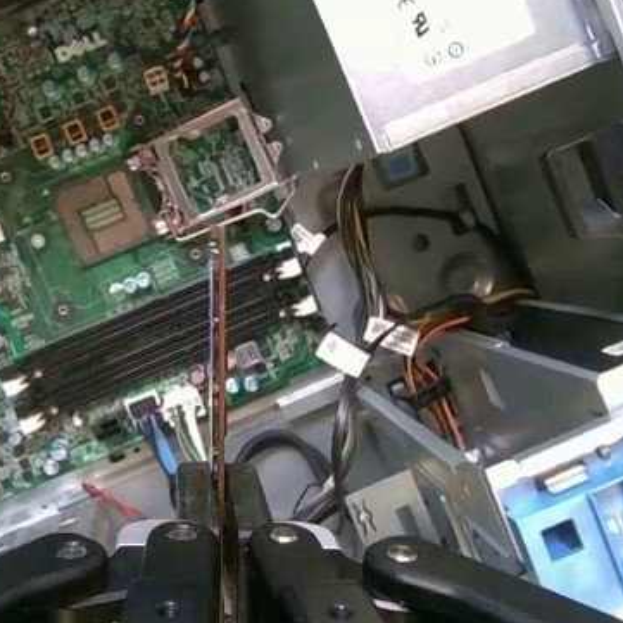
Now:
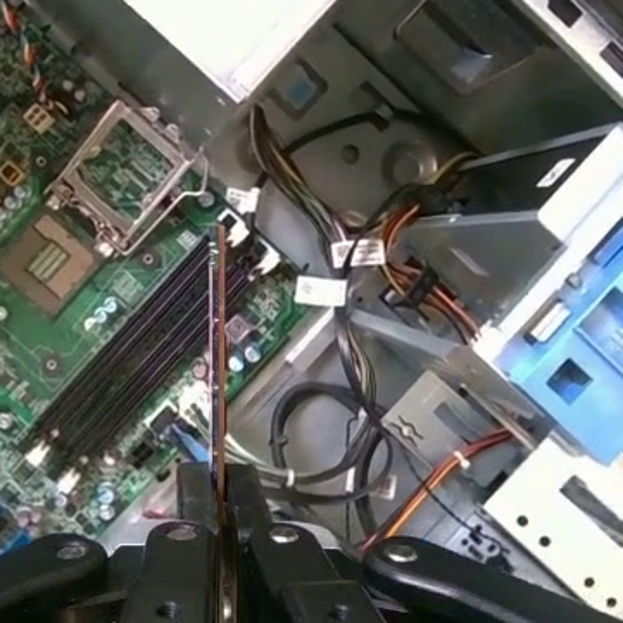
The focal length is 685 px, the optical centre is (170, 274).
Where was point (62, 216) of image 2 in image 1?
[136, 179]
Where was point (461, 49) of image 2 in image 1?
[595, 197]
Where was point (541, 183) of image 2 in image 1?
[607, 350]
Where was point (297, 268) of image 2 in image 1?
[326, 324]
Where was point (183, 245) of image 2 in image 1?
[233, 257]
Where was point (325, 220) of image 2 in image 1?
[372, 292]
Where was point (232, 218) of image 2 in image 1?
[290, 252]
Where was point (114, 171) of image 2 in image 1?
[202, 160]
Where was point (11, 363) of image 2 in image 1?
[26, 291]
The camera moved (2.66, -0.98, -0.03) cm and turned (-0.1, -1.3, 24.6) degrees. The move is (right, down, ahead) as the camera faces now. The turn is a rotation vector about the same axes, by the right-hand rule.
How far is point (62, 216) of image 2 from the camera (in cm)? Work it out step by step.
Match in image 1: (136, 179)
Lens distortion: small
With the camera's turn undone = (136, 179) rotated by (0.1, 1.3, -24.6) degrees = (114, 197)
Disparity in x = 114 - 62 = 52 px
Pixels from centre = 114 - 170 = -56 px
Depth = (focal length · move right - pixels from centre · move ahead) / disparity = (685 · 2.66 - (-56) · (-0.03)) / 52 = (1822.1 - 1.68) / 52 = 1820.42 / 52 = 35.0 cm
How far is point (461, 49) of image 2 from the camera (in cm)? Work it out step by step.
Match in image 1: (595, 197)
Lens distortion: small
With the camera's turn undone = (595, 197) rotated by (0.1, 1.3, -24.6) degrees = (544, 19)
Disparity in x = 544 - 461 = 83 px
Pixels from centre = 544 - 170 = 374 px
Depth = (focal length · move right - pixels from centre · move ahead) / disparity = (685 · 2.66 - 374 · (-0.03)) / 83 = (1822.1 - (-11.22)) / 83 = 1833.32 / 83 = 22.1 cm
